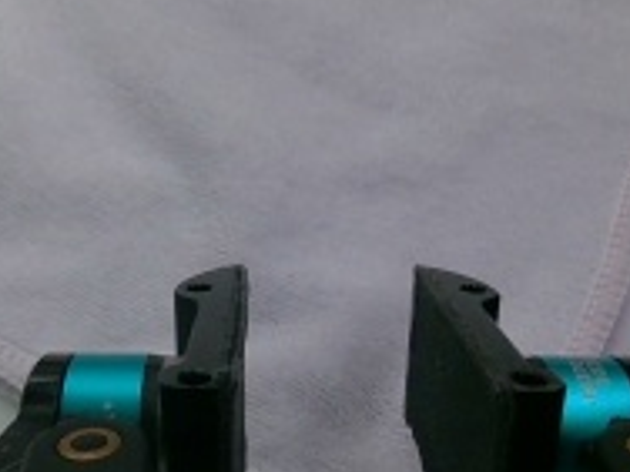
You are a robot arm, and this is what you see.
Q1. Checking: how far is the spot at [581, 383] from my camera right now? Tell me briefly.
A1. Around 8.1 centimetres.

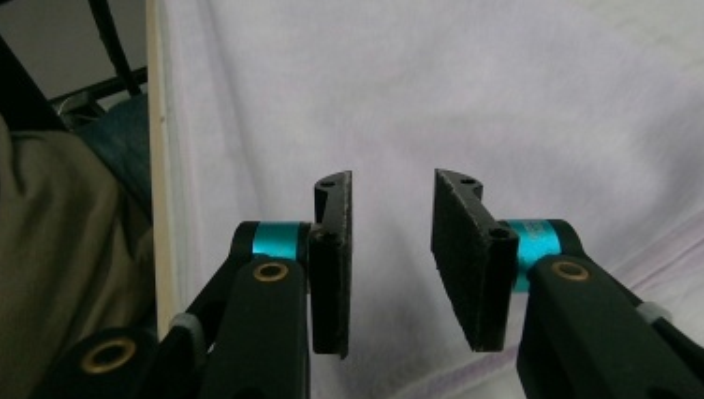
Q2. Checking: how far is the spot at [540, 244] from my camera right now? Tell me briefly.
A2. Around 7.8 centimetres.

